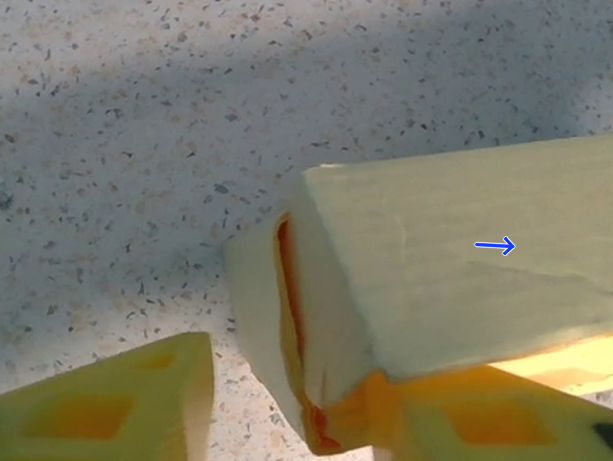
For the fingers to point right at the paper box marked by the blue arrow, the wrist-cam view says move up.
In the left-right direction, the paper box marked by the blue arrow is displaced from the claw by 3.6 cm to the right.
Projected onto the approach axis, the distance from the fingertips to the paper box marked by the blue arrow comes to 0.8 cm.
